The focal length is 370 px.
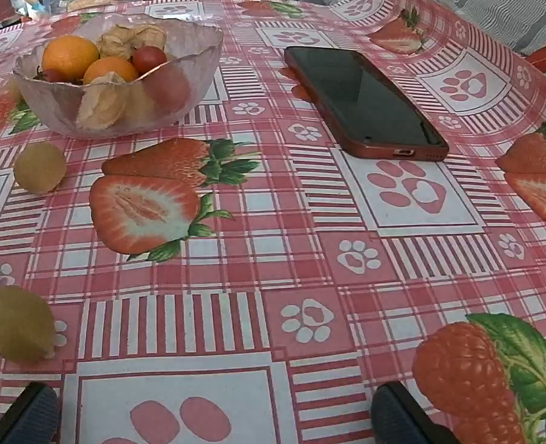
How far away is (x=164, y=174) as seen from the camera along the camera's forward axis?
177mm

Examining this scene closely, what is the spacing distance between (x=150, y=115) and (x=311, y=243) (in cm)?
10.8

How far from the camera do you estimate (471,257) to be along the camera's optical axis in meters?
0.16

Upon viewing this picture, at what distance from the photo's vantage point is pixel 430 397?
11.3 centimetres

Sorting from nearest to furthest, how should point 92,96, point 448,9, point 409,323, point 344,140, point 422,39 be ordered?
1. point 409,323
2. point 92,96
3. point 344,140
4. point 448,9
5. point 422,39

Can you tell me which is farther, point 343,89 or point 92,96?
point 343,89

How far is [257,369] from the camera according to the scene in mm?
114

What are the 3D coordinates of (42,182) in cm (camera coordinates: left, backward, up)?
(10.7, -15.1, 2.2)

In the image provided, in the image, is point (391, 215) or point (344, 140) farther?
point (344, 140)

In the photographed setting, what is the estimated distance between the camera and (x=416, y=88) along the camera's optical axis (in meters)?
0.30

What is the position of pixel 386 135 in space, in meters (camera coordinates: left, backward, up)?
(-0.069, -0.214, 0.053)

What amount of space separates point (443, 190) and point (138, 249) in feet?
0.54

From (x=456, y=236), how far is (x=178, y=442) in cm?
15.7

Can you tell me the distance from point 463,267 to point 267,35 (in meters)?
0.30

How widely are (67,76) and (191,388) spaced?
0.638 ft

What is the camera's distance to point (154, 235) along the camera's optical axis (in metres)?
0.15

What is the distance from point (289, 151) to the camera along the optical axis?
201mm

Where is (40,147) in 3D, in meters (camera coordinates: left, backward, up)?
(0.108, -0.151, 0.040)

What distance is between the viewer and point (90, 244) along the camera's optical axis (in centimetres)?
14.2

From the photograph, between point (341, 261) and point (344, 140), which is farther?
point (344, 140)

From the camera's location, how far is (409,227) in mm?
172

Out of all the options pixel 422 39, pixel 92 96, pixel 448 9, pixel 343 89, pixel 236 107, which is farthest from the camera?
pixel 422 39

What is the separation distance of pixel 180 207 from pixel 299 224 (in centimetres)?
5.3
